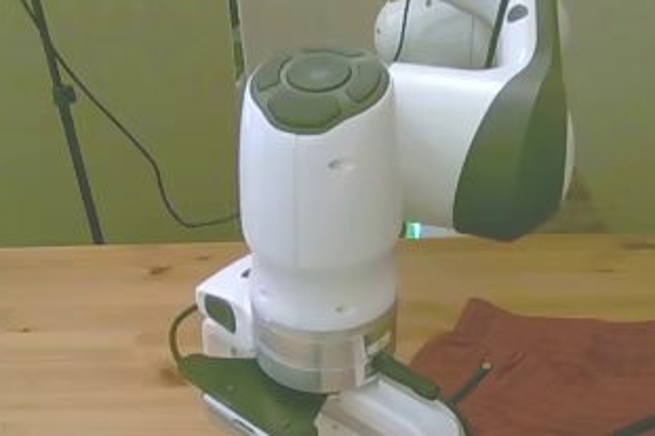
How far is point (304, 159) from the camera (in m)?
0.40
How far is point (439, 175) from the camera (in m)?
0.47
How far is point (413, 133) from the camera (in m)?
0.47
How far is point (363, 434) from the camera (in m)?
0.51
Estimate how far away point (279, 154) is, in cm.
39.9
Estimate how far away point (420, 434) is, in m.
0.47
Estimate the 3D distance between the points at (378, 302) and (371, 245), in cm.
4.3
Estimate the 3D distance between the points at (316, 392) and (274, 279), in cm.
8.8
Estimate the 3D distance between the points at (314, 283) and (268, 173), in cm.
6.6
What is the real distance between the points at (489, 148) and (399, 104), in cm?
5.8
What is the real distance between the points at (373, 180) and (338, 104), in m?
0.04
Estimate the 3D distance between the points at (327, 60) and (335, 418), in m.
0.22
